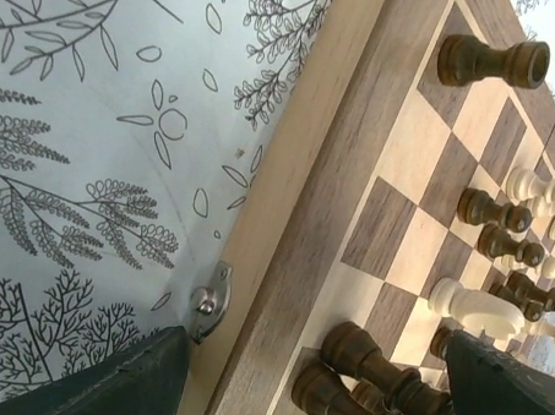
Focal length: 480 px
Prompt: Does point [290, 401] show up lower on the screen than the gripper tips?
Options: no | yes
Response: yes

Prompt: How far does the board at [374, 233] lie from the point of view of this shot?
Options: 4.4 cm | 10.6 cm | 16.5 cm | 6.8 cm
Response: 16.5 cm

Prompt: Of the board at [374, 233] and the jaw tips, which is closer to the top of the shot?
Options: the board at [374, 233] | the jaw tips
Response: the board at [374, 233]

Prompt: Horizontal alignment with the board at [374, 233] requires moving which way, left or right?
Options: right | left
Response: right

